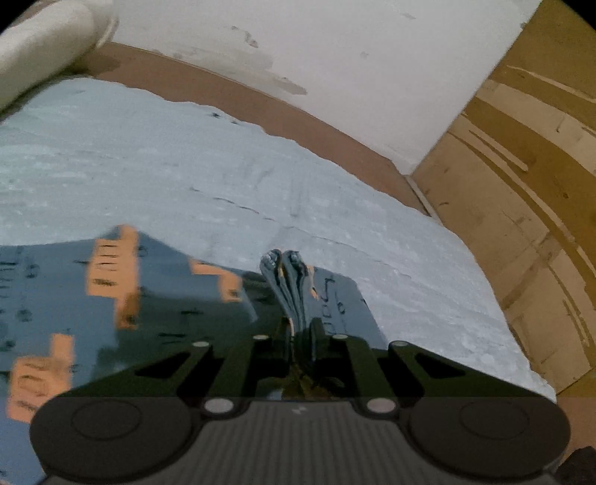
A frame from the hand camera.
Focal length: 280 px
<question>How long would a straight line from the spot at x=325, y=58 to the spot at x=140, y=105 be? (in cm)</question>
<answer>98.1</answer>
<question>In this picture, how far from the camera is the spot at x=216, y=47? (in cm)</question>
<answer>95.4</answer>
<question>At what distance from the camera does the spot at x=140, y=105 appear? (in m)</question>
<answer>0.387</answer>
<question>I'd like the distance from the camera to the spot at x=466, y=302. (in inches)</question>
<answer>19.5</answer>
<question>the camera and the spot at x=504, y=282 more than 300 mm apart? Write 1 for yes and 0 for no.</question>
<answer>1</answer>
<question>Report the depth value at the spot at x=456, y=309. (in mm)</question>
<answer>452</answer>
